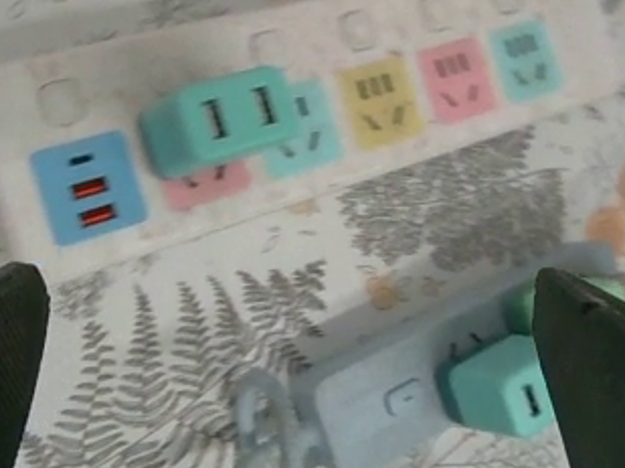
1. Claim one: the white power strip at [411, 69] is bigger than the teal plug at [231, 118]. Claim two: the teal plug is bigger than the white power strip. Which claim is false, claim one or claim two?
claim two
2. Which would need a bigger patch of clear table to be put down, the white power strip or the teal plug?
the white power strip
3. Told to pick the object farther left in the photo, which should the robot choose: the teal plug or the white power strip?
the teal plug
4. Imagine a barrier running down the right edge of the frame. Which would be nearer to it sideways, the teal plug or the white power strip?
the white power strip
